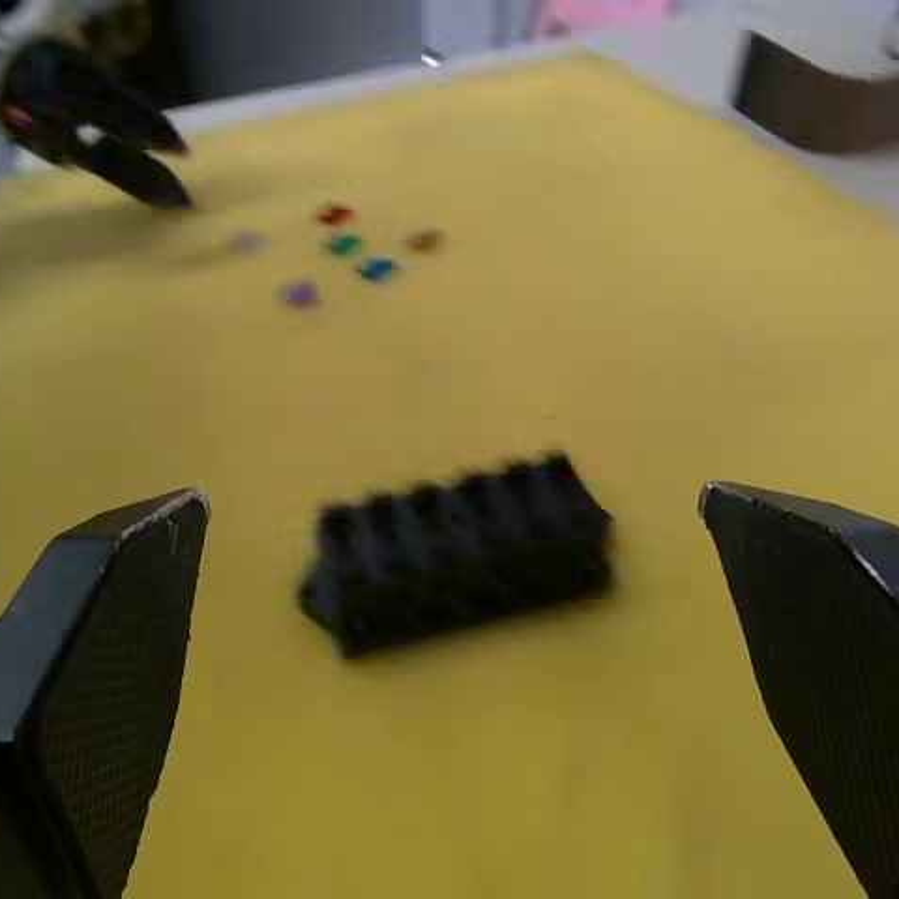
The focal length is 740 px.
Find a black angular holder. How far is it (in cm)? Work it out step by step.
Position in the image: (431, 560)
Endpoints: (299, 592), (608, 513)
Apparent size = sqrt((608 - 299)^2 + (592 - 513)^2) = 319 px
True size: about 10.7 cm
Distance = focal length * true size / apparent size = 740 * 10.7 / 319 = 24.8 cm
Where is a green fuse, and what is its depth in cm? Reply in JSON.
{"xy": [343, 244], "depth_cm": 44.9}
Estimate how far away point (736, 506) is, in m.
0.095
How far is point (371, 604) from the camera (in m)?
0.232
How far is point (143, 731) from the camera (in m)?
0.076
